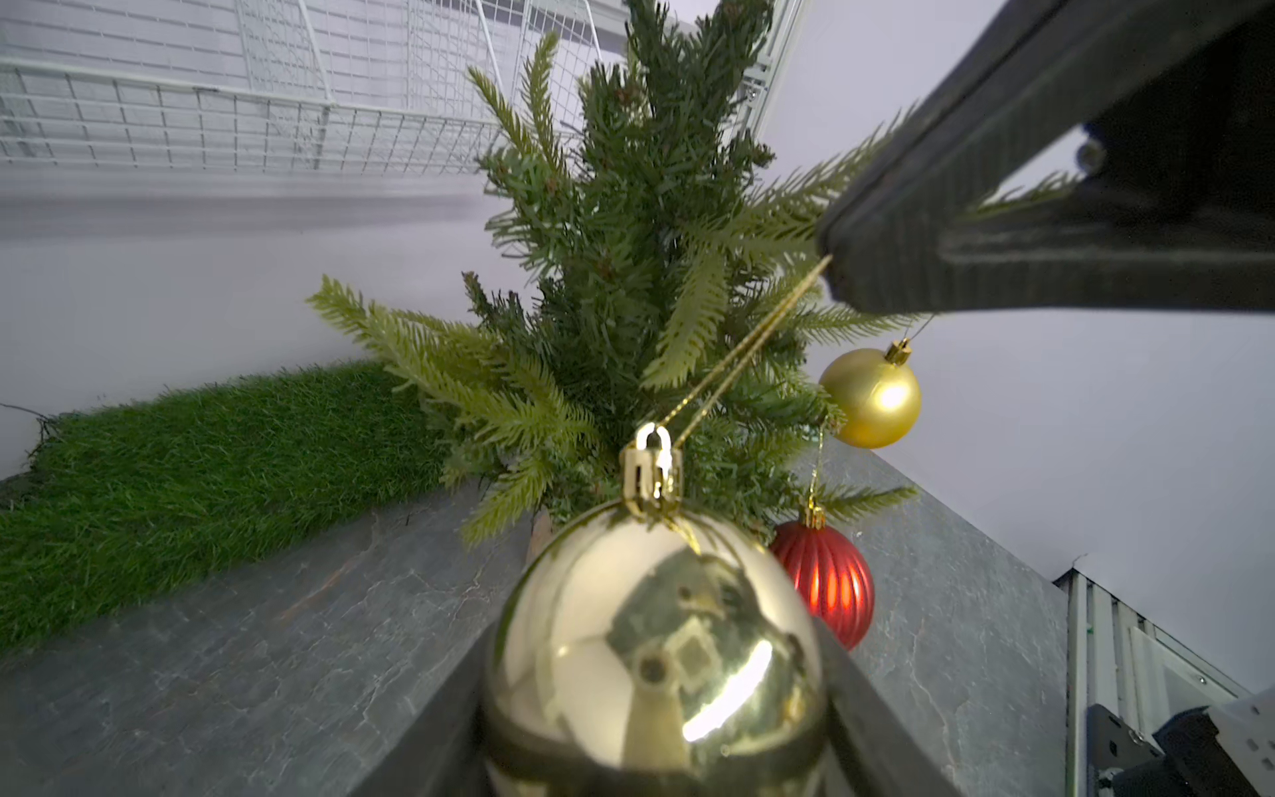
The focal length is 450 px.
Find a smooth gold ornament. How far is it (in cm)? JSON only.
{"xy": [653, 679], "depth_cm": 6.1}
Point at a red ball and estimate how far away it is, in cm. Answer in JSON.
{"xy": [825, 566], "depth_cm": 18.5}
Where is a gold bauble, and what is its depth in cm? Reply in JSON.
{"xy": [870, 380], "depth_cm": 25.7}
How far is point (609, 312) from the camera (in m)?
0.193
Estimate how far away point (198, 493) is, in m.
0.325
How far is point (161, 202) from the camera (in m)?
0.339
